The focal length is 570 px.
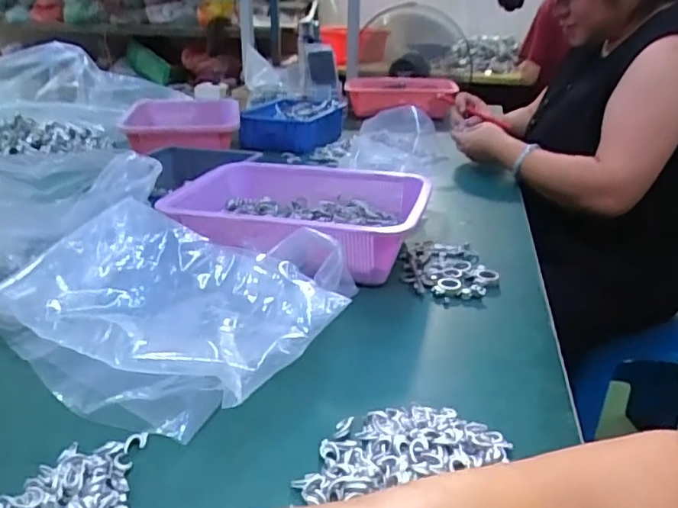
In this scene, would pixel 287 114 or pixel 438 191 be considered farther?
pixel 287 114

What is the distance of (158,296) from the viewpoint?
539 millimetres

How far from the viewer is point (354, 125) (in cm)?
130.4

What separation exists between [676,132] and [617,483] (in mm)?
699

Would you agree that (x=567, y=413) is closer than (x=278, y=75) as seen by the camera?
Yes

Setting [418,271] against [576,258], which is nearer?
[418,271]

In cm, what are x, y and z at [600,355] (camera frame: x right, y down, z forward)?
(46.0, 17.8, 101.0)

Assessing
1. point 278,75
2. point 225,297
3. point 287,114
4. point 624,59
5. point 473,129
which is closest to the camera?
point 225,297

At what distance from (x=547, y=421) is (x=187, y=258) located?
36.1 centimetres

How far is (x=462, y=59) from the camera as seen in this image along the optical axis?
6.324 ft

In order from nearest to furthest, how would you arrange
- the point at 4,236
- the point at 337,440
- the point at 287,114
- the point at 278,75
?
the point at 337,440 < the point at 4,236 < the point at 287,114 < the point at 278,75

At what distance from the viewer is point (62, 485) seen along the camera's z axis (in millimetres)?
362

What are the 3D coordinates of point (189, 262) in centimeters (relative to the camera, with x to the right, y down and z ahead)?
(-14.7, 0.8, 56.4)

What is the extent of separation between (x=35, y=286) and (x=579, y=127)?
30.69 inches

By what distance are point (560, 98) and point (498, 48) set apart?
1.00m

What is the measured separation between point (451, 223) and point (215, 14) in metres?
1.85

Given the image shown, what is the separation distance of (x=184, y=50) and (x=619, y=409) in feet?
7.36

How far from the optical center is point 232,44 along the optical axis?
246.6cm

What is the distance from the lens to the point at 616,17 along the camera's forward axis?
0.90 m

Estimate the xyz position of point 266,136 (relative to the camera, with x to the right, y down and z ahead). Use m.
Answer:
(-0.147, -0.239, 1.162)

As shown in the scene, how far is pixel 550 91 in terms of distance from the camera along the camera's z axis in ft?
3.32

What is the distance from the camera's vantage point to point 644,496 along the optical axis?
28.4cm

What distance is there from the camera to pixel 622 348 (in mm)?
1035
